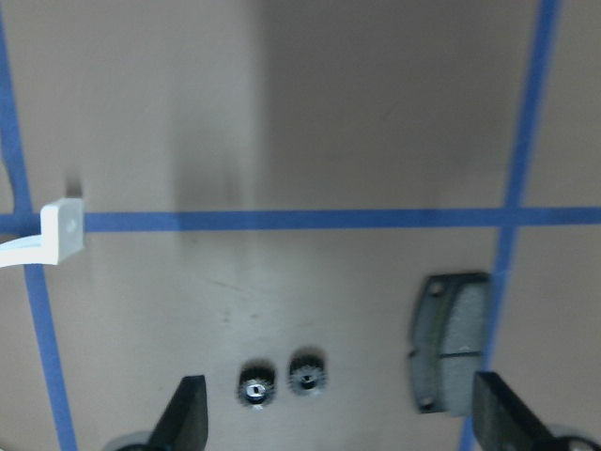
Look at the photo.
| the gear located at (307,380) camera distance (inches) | 10 |
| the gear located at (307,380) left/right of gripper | left |
